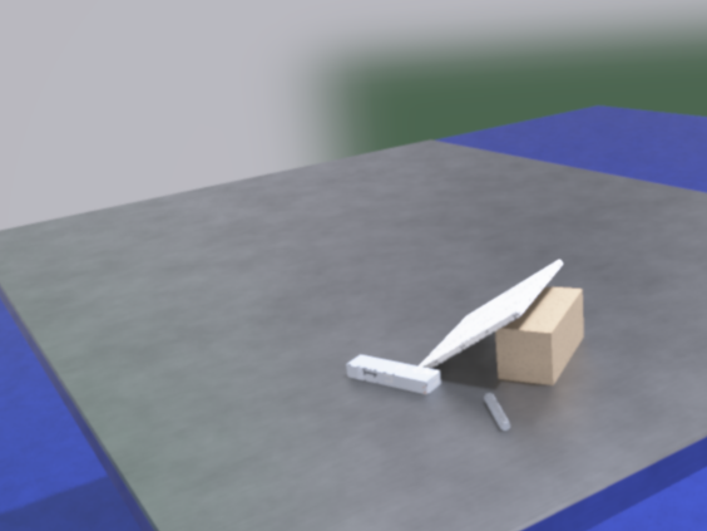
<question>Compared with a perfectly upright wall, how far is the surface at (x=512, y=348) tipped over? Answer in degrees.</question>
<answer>~0 degrees</answer>
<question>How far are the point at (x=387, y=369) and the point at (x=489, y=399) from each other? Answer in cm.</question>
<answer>~10.4 cm</answer>
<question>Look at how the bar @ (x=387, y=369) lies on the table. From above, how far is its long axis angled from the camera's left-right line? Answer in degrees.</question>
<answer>~37 degrees</answer>
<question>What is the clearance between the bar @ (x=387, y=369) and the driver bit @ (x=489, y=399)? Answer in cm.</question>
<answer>~5.1 cm</answer>
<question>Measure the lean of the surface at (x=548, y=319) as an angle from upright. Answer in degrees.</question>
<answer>~90 degrees</answer>
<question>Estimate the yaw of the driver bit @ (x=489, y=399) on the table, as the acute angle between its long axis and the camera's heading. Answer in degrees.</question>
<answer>~4 degrees</answer>
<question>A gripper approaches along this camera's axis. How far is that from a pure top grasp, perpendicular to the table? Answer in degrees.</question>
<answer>~72 degrees</answer>
